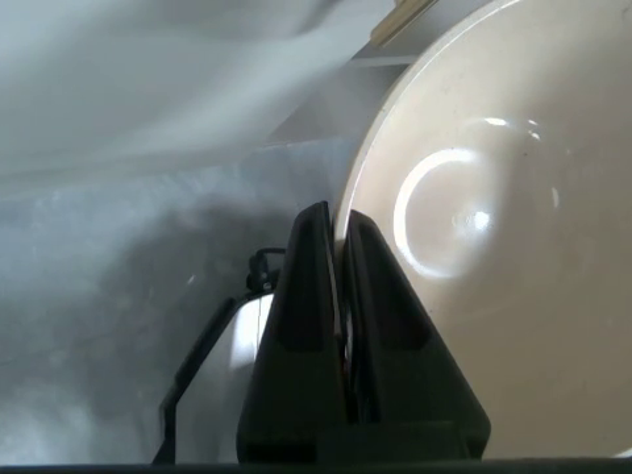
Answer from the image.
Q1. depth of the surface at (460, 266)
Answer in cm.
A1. 17.5

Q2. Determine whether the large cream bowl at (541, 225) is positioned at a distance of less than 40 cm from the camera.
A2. yes

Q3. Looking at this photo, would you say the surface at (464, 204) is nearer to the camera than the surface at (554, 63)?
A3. no

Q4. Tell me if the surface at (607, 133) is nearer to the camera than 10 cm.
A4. no

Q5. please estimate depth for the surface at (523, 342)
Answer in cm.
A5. 17.4

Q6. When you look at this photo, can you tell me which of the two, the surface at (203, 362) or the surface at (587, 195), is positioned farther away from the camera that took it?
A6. surface at (203, 362)

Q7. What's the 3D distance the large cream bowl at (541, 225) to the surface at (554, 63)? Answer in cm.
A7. 6.3

